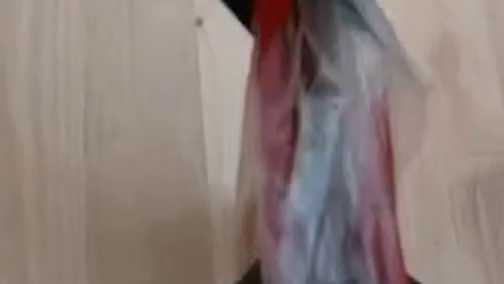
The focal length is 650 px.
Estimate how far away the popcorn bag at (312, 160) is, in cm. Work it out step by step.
Real size ≈ 1.7 cm
Edge pixels: (252, 160), (392, 162)
Size in pixels = √((392 − 252)² + (162 − 160)²) = 140 px
Distance from the camera = focal length × real size ÷ size in pixels = 650 × 1.7 ÷ 140 = 7.9 cm
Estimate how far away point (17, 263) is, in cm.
22.8
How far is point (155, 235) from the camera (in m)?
0.242
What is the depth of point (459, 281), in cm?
26.2
